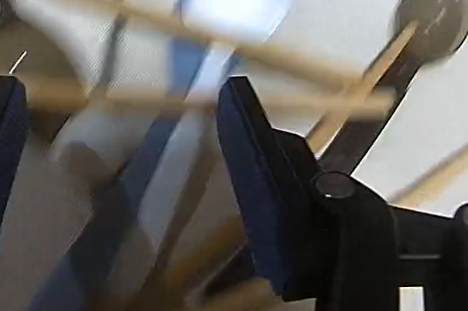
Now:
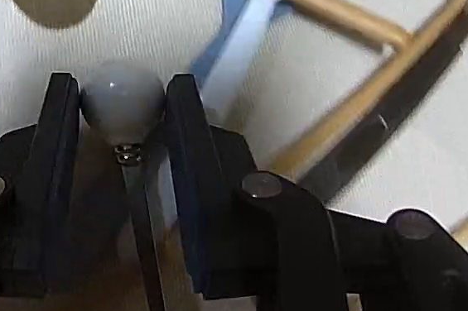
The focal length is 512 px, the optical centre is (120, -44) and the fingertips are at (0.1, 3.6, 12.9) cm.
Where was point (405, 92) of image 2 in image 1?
[358, 130]
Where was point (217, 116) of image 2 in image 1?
[178, 171]
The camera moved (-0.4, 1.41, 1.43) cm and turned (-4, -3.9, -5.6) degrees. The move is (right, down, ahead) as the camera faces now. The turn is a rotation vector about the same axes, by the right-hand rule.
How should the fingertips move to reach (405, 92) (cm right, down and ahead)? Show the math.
Same point in image 1: (358, 130)
Lens distortion: too large to triangulate
Estimated depth ≈ 14.0 cm
Right of the camera ≈ 9.0 cm
Down from the camera ≈ 4.3 cm
From the fingertips = (right, down, depth) - fingertips = (9.0, 4.3, 14.0) - (0.1, 3.6, 12.9) = (8.9, 0.7, 1.1) cm
Would closing now pinch that exact spot? no
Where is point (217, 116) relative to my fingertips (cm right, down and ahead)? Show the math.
Same point in image 1: (178, 171)
Lens distortion: too large to triangulate
Estimated depth ≈ 13.1 cm
Right of the camera ≈ 2.6 cm
Down from the camera ≈ 4.3 cm
From the fingertips = (right, down, depth) - fingertips = (2.6, 4.3, 13.1) - (0.1, 3.6, 12.9) = (2.5, 0.7, 0.2) cm
Would closing now pinch that exact spot? maybe
